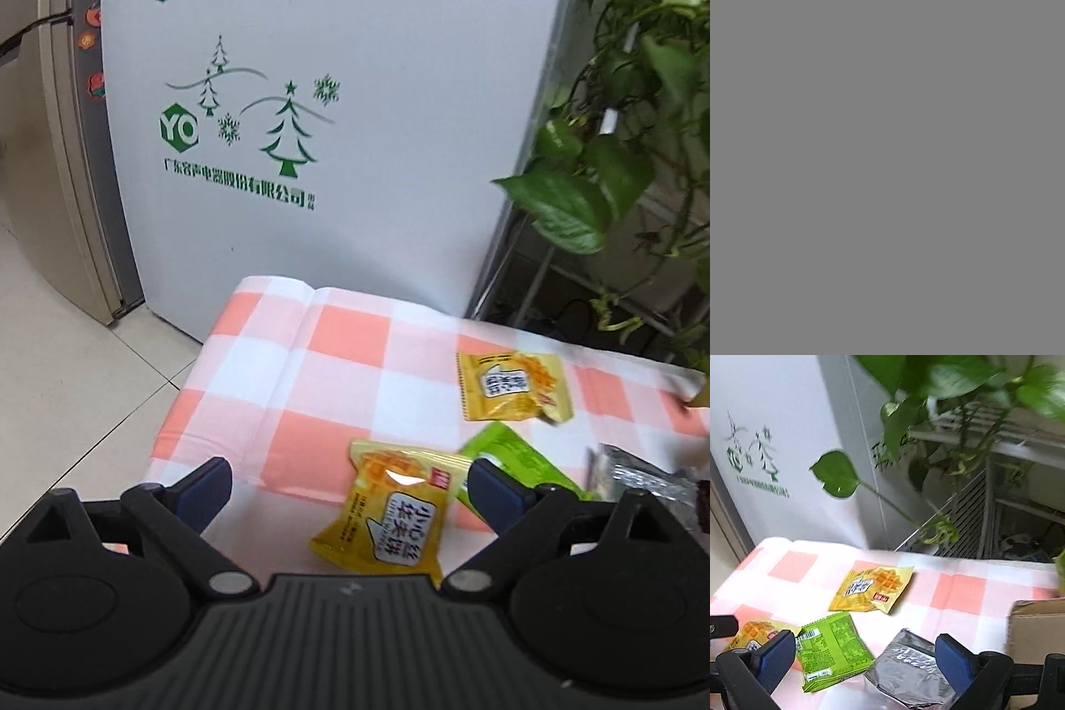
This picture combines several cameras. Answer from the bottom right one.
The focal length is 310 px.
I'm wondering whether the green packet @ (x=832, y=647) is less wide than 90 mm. yes
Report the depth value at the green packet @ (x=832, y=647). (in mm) Roughly 278 mm.
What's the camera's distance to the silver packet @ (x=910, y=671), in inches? Somewhere near 8.8 in.
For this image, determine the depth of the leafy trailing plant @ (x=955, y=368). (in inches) 6.6 in, roughly.
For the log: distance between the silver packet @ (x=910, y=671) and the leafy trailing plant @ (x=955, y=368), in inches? Approximately 8.8 in.
